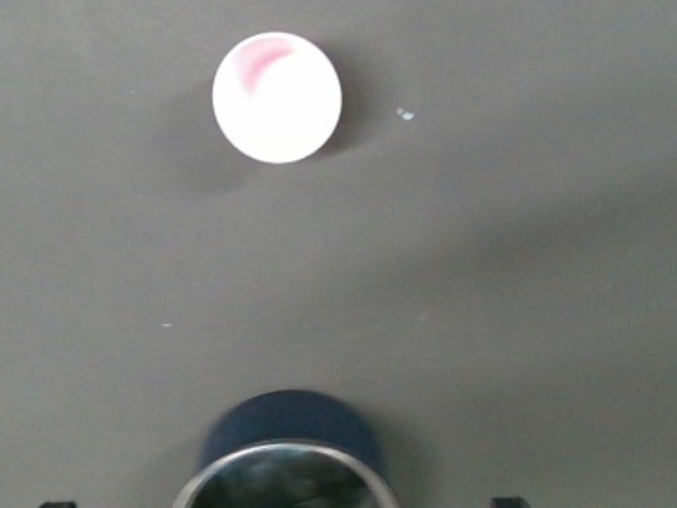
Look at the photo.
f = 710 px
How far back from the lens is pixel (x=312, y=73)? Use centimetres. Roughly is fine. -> 43 cm
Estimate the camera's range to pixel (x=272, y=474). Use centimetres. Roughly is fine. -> 52 cm
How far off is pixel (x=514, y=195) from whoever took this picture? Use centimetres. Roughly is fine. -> 53 cm
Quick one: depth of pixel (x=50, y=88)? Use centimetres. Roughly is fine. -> 49 cm
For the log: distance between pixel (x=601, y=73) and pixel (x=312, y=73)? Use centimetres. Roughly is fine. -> 22 cm
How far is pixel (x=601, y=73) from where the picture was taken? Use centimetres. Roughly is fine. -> 51 cm
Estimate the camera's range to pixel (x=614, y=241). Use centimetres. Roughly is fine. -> 55 cm
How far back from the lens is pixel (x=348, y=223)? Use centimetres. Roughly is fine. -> 53 cm
